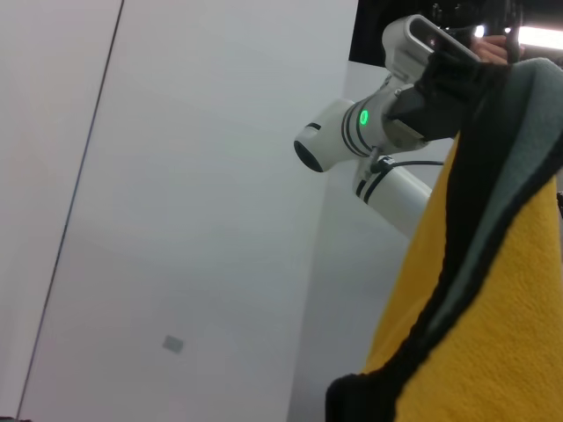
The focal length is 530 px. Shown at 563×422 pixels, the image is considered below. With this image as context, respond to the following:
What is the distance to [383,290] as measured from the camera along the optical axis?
1365 millimetres

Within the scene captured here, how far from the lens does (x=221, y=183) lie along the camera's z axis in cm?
84.9

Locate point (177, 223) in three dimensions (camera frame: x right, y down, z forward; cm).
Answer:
(-15.2, 1.5, 82.7)

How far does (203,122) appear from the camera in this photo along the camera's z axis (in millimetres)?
853

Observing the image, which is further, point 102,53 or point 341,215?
point 341,215

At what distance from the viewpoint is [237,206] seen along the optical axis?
85.0 centimetres

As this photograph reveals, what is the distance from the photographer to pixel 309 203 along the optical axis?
87.7 centimetres

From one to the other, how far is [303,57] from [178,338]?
0.499 m

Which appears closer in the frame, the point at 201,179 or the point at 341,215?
the point at 201,179

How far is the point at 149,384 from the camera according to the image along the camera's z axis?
789 mm

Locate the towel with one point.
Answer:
(493, 334)

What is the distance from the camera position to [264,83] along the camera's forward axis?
0.882 m

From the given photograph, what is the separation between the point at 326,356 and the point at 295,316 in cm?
50.5

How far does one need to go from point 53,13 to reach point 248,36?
32.0 centimetres

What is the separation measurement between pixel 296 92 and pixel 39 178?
42.0 cm

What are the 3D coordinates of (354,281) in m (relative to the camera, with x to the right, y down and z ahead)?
(0.200, 0.173, 1.367)

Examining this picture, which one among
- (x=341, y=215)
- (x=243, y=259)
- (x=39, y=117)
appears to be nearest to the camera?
(x=39, y=117)

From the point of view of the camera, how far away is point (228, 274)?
2.737 ft
